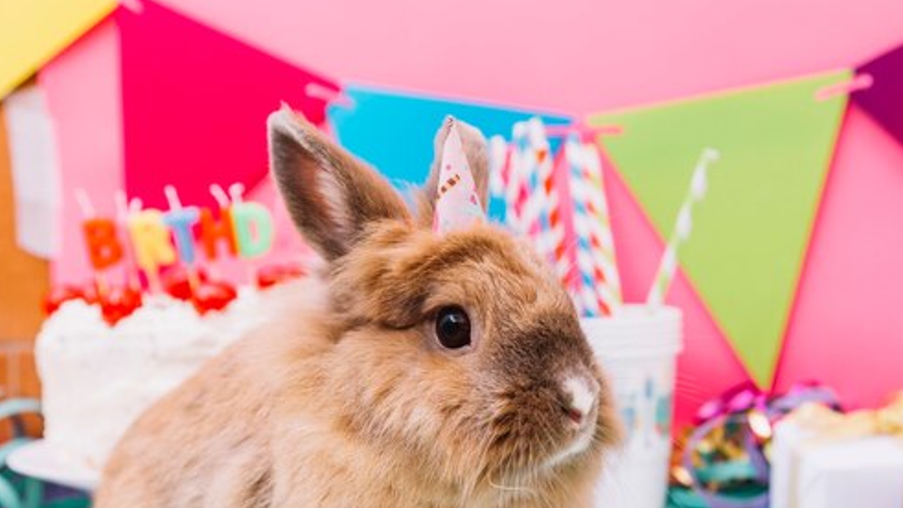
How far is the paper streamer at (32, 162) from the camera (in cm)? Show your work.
Edge pixels: (28, 85), (43, 259)
Physical span: about 12.3 cm
Apparent span = sqrt((43 - 28)^2 + (259 - 85)^2) = 175 px
Focal length: about 1030 px
Depth = focal length * physical span / apparent span = 1030 * 12.3 / 175 = 72.4 cm
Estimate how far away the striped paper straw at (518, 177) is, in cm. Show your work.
Edge pixels: (521, 121), (518, 232)
Physical span: about 6.8 cm
Apparent span = sqrt((521 - 518)^2 + (232 - 121)^2) = 111 px
Depth = focal length * physical span / apparent span = 1030 * 6.8 / 111 = 63.1 cm
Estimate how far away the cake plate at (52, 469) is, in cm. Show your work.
Edge pixels: (10, 453), (99, 477)
Physical span: about 5.2 cm
Apparent span = sqrt((99 - 10)^2 + (477 - 453)^2) = 92 px
Depth = focal length * physical span / apparent span = 1030 * 5.2 / 92 = 58.2 cm
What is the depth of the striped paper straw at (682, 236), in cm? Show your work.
Edge pixels: (712, 147), (652, 307)
Physical span: about 10.7 cm
Apparent span = sqrt((712 - 652)^2 + (307 - 147)^2) = 171 px
Depth = focal length * physical span / apparent span = 1030 * 10.7 / 171 = 64.5 cm
